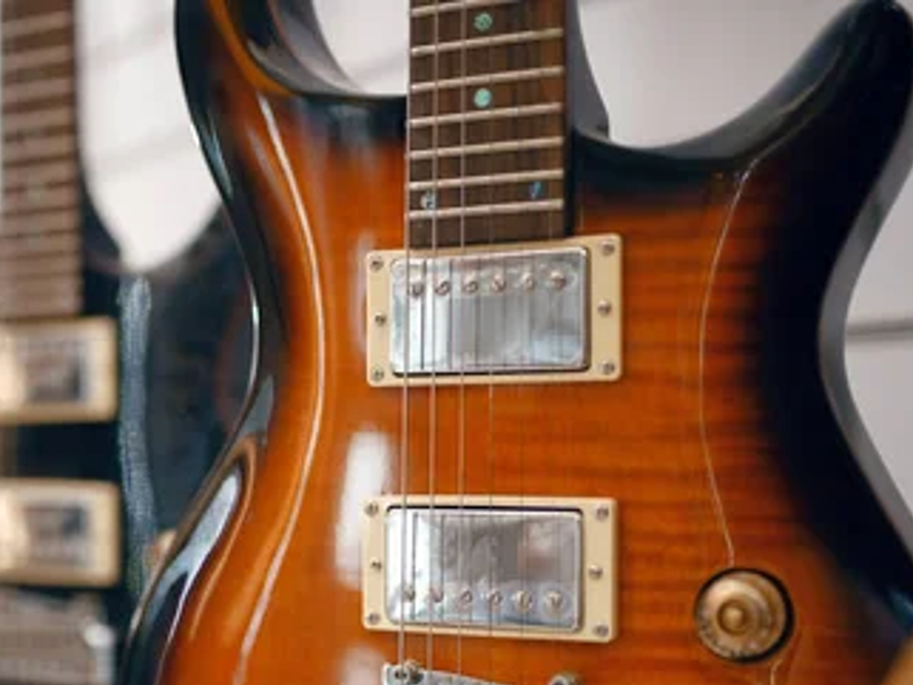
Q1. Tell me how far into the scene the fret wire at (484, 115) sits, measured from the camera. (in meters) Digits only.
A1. 0.80

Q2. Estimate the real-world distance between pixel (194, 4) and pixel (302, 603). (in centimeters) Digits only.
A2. 24

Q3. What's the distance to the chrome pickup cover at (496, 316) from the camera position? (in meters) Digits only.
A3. 0.80

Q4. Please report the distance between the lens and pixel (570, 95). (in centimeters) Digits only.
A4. 79

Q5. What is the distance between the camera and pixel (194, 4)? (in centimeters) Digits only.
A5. 84

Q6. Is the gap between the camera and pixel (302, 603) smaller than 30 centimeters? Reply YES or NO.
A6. NO.

